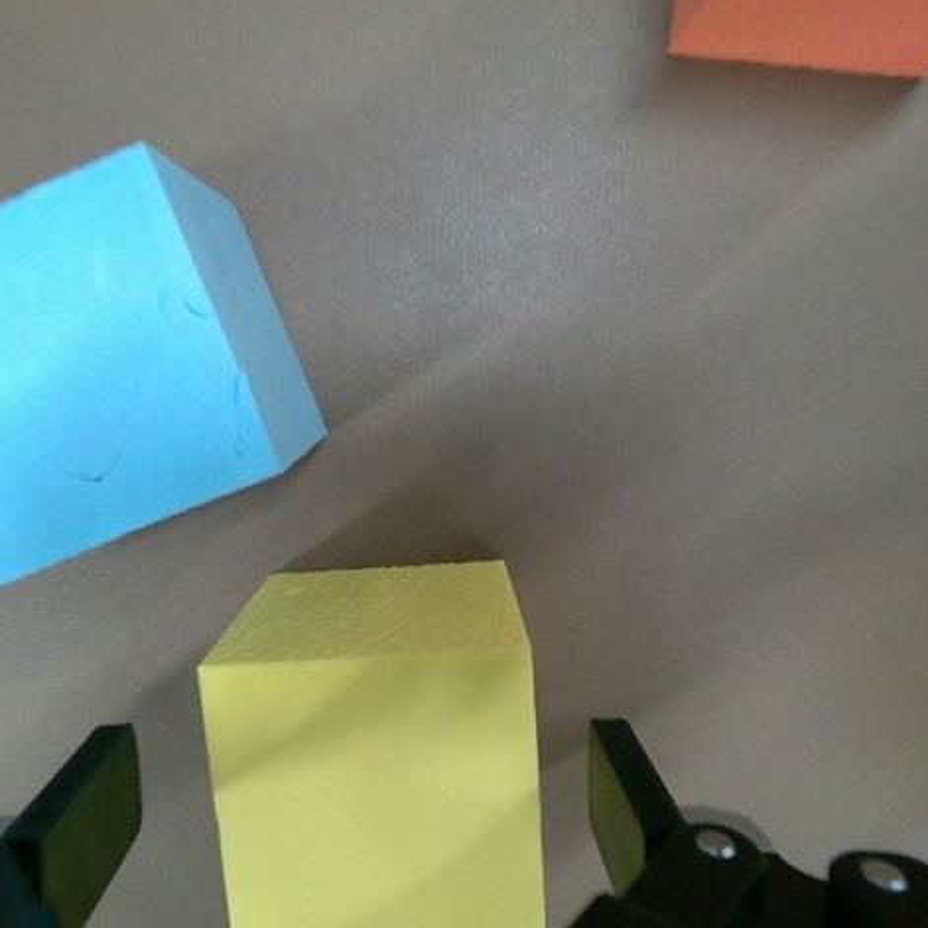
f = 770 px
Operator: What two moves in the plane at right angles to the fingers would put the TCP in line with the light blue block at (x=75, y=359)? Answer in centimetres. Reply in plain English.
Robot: Move 4.8 cm to the left and 8.0 cm up to align with the light blue block at (x=75, y=359).
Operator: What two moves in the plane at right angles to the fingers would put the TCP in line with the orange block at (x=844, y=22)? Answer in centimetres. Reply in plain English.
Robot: Move 9.1 cm to the right and 14.3 cm up to align with the orange block at (x=844, y=22).
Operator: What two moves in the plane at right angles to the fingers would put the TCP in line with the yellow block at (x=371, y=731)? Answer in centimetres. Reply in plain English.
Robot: Move 0.3 cm to the right and 1.4 cm up to align with the yellow block at (x=371, y=731).
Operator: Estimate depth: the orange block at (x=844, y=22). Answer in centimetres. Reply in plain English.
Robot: About 14.1 cm from the camera.
